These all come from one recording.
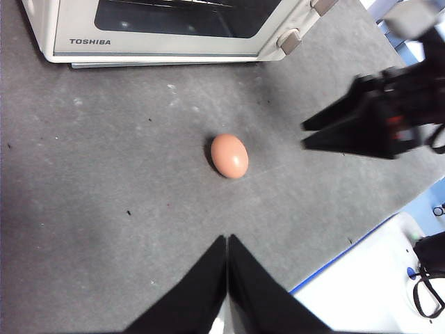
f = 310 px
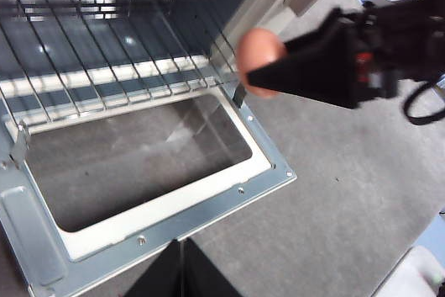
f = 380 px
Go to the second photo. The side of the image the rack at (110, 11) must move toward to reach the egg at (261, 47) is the right.
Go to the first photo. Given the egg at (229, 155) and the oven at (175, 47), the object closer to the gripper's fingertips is the egg.
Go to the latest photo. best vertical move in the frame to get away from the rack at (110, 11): down
